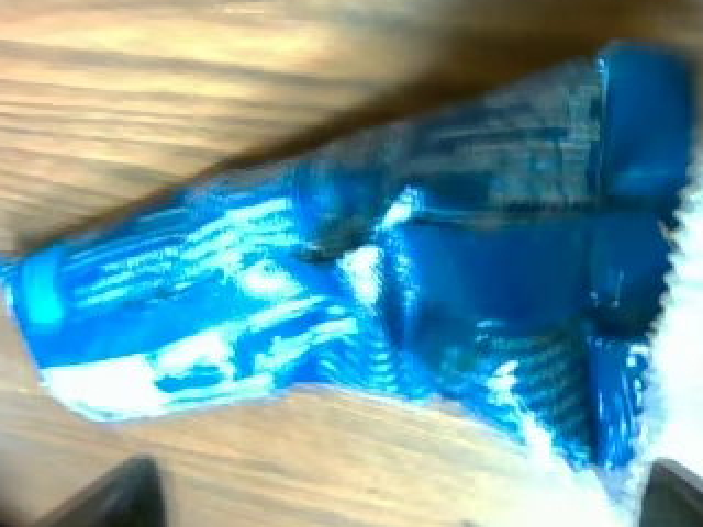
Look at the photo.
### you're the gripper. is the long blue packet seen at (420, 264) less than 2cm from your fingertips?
no

